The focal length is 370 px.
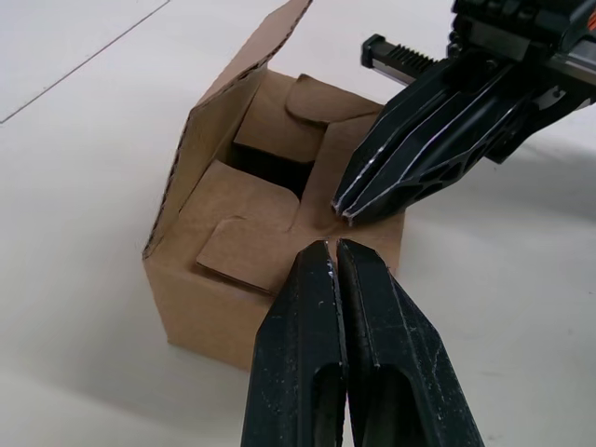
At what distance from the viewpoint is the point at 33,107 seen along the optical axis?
0.23 metres

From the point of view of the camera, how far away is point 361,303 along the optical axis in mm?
66

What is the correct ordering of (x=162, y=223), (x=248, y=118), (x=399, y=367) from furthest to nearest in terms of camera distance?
(x=248, y=118) > (x=162, y=223) > (x=399, y=367)

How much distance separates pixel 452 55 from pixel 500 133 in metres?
0.04

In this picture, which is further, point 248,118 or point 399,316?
point 248,118

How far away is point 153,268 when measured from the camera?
0.320ft

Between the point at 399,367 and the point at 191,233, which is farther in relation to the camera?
the point at 191,233

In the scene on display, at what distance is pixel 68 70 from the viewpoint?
24.7 centimetres

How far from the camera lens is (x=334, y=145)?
13.1 cm

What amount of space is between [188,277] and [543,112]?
0.426 feet

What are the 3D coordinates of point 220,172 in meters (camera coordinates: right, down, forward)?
(-0.024, -0.016, 0.115)

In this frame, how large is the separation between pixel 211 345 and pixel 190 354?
19 mm

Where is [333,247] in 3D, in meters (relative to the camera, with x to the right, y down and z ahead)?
(0.010, 0.007, 0.106)

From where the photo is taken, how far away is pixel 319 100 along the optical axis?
145 millimetres

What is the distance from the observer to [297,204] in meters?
0.12

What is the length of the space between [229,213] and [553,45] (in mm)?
111

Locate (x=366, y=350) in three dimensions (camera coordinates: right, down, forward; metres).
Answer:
(0.011, 0.021, 0.059)

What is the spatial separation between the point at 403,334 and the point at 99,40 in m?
0.31

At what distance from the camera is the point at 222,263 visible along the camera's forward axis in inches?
3.84

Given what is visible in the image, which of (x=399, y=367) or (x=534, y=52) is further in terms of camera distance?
(x=534, y=52)

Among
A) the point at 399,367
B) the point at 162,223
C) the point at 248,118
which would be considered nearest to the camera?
the point at 399,367

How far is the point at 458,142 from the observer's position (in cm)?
10.9
